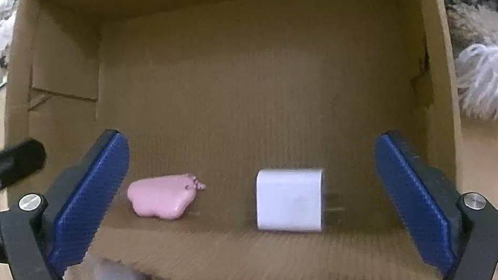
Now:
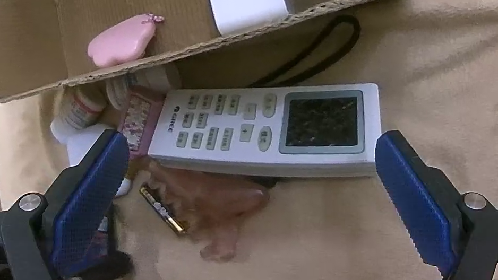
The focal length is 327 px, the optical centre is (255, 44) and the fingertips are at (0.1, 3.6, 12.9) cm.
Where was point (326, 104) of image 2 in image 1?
out of view
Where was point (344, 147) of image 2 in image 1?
out of view
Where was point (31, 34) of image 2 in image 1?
[68, 148]
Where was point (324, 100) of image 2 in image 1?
out of view
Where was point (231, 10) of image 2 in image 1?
[273, 215]
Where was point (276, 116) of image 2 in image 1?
out of view
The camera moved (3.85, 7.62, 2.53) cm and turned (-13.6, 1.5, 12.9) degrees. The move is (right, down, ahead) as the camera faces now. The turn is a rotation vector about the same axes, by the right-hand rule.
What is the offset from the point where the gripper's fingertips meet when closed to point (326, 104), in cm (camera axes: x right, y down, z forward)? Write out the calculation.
Match in image 1: out of view, so can't triangulate
Depth ≈ 15.8 cm
Right of the camera ≈ 3.6 cm
Down from the camera ≈ 3.0 cm
From the fingertips = (right, down, depth) - fingertips = (3.6, 3.0, 15.8) - (0.1, 3.6, 12.9) = (3.5, -0.6, 2.9) cm
Would the fingertips close on that exact spot? no
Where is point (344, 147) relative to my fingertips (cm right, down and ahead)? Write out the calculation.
Match in image 1: out of view, so can't triangulate
Depth ≈ 14.1 cm
Right of the camera ≈ 4.1 cm
Down from the camera ≈ 4.7 cm
From the fingertips = (right, down, depth) - fingertips = (4.1, 4.7, 14.1) - (0.1, 3.6, 12.9) = (4.0, 1.1, 1.2) cm
Would the fingertips close on that exact spot? maybe
